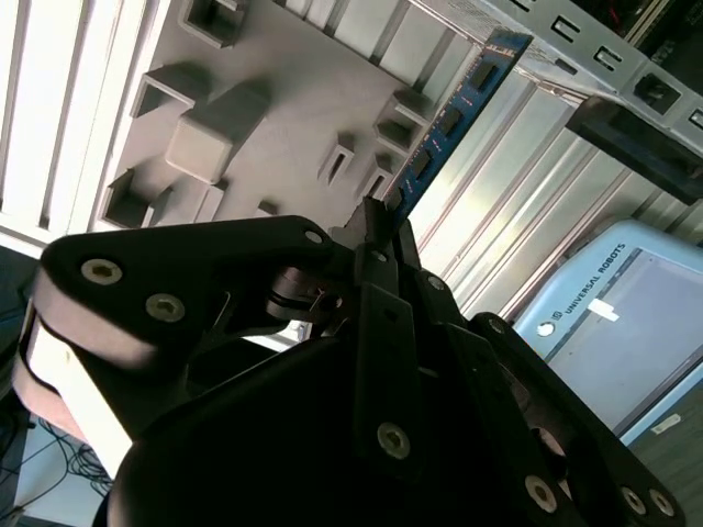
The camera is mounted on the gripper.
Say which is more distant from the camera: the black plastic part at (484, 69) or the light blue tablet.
light blue tablet
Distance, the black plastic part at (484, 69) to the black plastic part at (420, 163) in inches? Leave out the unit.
1.4
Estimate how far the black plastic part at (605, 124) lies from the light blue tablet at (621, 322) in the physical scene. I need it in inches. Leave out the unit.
11.1
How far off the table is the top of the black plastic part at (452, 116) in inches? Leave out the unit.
8.2
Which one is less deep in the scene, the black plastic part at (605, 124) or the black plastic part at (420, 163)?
black plastic part at (420, 163)
